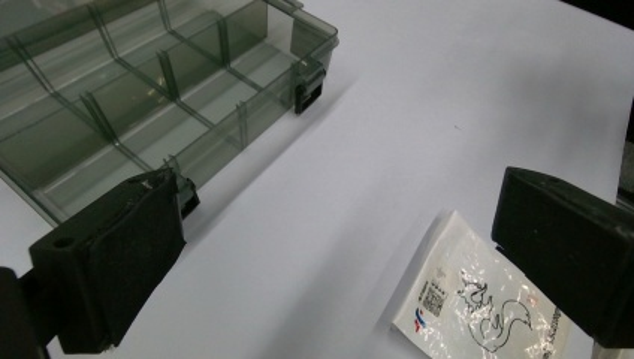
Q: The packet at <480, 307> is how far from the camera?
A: Estimated at 17.4 centimetres.
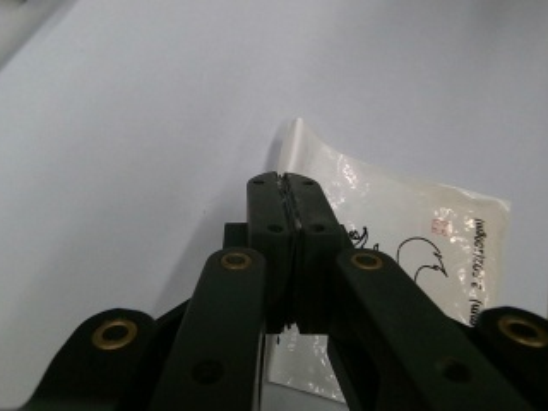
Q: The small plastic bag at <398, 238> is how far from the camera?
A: Estimated at 12.7 centimetres.
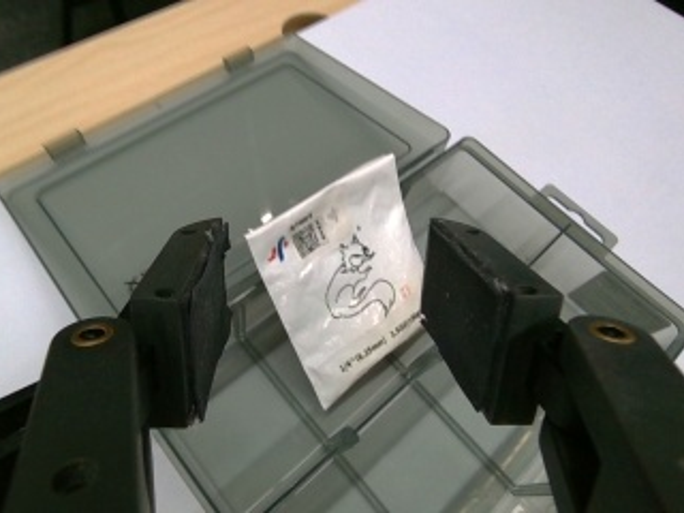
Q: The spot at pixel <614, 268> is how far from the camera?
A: Estimated at 22.1 centimetres.
